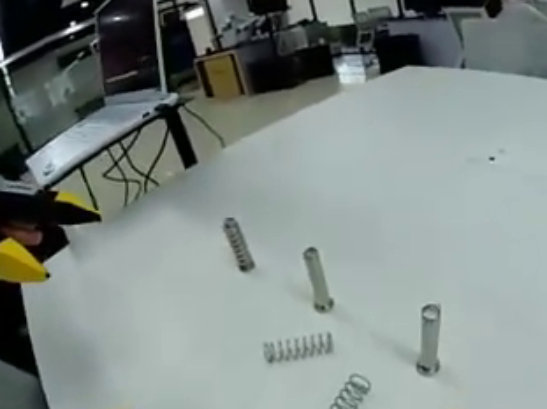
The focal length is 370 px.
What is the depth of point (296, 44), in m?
4.699
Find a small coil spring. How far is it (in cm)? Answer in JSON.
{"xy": [310, 344], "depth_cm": 28.2}
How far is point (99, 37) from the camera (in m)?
0.658
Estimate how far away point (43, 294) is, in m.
0.461
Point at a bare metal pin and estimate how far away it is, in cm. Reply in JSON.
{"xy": [322, 297], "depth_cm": 30.0}
